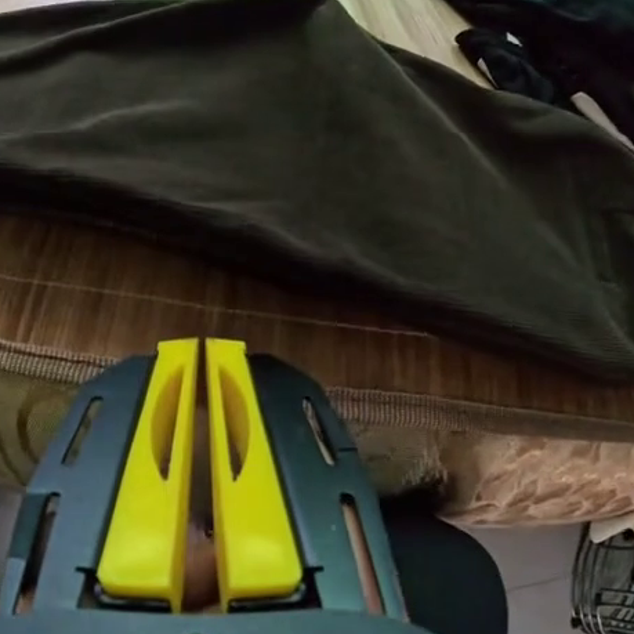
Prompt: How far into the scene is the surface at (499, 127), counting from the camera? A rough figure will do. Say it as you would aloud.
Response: Thirty-one centimetres.

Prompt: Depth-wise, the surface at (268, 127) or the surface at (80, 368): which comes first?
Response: The surface at (80, 368).

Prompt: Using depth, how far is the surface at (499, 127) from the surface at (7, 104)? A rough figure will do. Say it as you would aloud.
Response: Thirty-eight centimetres.

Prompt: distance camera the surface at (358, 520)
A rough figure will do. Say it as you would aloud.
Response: Seven centimetres.

